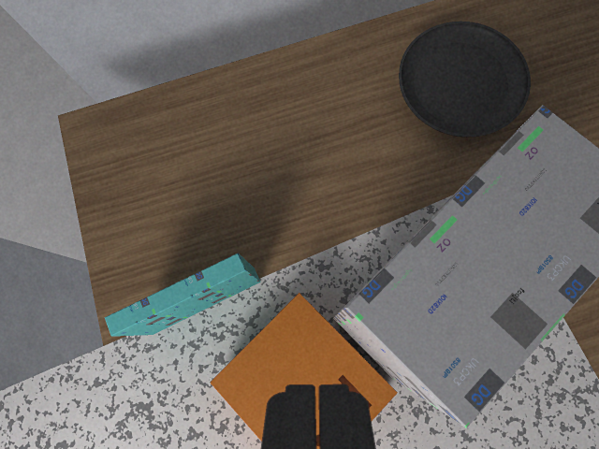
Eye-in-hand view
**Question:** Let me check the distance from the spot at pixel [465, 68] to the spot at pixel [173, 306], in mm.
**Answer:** 432

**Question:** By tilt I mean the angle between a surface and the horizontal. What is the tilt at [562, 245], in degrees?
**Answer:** 0

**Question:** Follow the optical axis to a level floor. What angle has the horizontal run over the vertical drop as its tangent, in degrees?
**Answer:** 14

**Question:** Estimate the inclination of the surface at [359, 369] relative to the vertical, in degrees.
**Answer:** 90

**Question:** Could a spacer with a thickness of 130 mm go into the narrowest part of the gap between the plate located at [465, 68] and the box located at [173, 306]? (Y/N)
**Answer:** Y

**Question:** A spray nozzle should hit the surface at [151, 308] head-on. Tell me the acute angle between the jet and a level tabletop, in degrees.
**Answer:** 90

